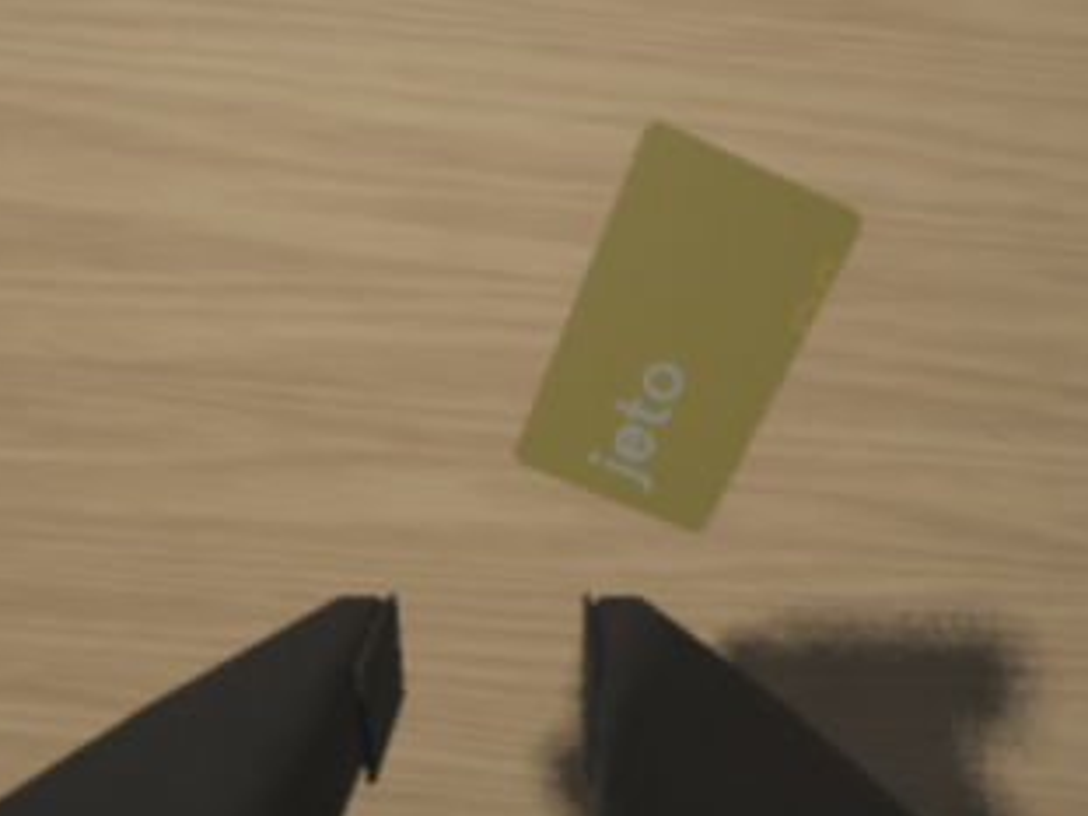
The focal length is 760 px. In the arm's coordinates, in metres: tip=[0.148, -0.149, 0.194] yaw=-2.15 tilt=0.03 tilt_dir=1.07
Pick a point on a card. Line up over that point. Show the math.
Card: pixel (683, 327)
Spot straight below the gripper: (535, 449)
Offset right in the picture: about 0.036 m
Offset up in the picture: about 0.031 m
Picture right, in the arm's axes = (cos(yaw), sin(yaw)) = (cos(-2.15), sin(-2.15)) = (-0.547, -0.837)
Picture up, in the arm's axes = (-sin(yaw), cos(yaw)) = (0.837, -0.547)
Move = offset right * picture right + offset up * picture up = 0.036 * (-0.547, -0.837) + 0.031 * (0.837, -0.547) = (0.006, -0.047) m
Target = tip + move = (0.148, -0.149) + (0.006, -0.047) = (0.154, -0.196) m
Distance to move = sqrt(0.006^2 + (-0.047)^2) = 0.047 m
Already lined up (within 0.02 m)? 0.047 >= 0.02, so no
